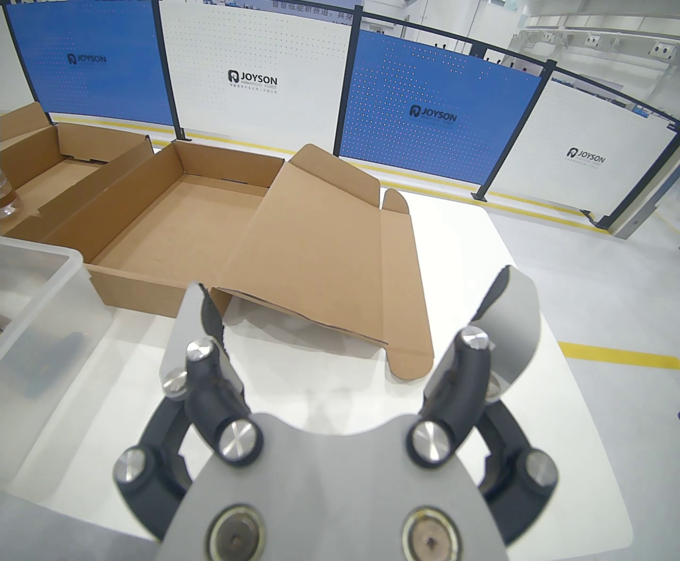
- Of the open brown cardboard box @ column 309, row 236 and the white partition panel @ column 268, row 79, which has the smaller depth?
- The open brown cardboard box.
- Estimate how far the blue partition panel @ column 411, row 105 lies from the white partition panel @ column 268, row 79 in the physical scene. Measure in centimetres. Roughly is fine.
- About 118 centimetres.
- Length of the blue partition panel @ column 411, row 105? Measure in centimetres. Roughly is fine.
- About 142 centimetres.
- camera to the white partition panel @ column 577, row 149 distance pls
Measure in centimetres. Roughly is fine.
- About 206 centimetres.
